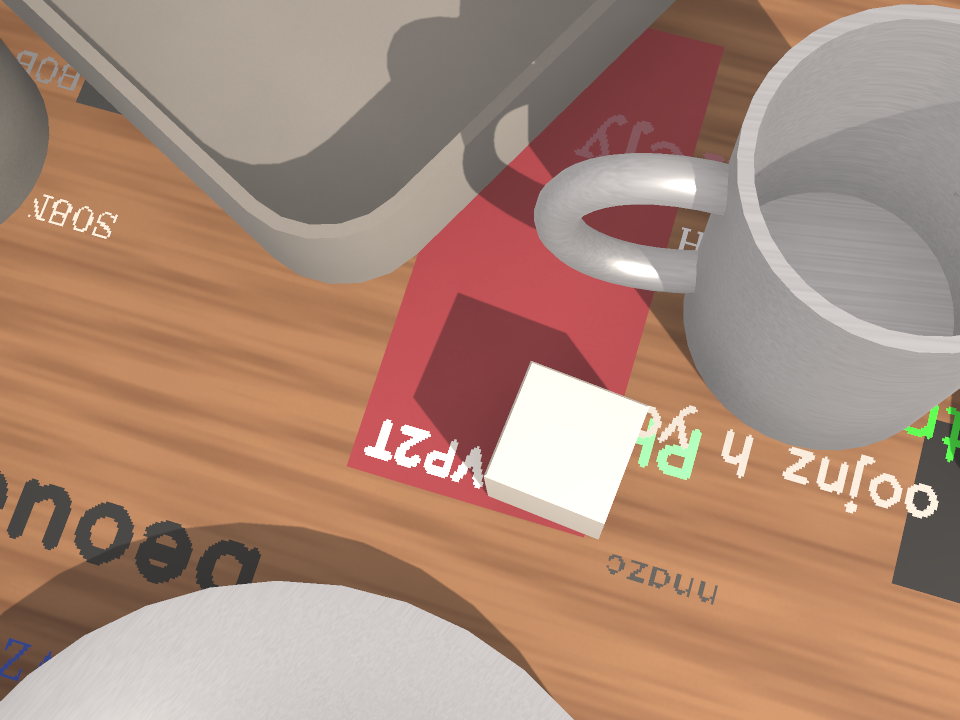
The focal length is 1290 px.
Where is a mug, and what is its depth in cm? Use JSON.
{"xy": [831, 218], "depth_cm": 31.3}
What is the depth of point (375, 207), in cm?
32.0
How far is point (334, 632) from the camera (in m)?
0.282
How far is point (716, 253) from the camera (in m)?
0.258
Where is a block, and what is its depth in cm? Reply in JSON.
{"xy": [564, 449], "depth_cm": 27.7}
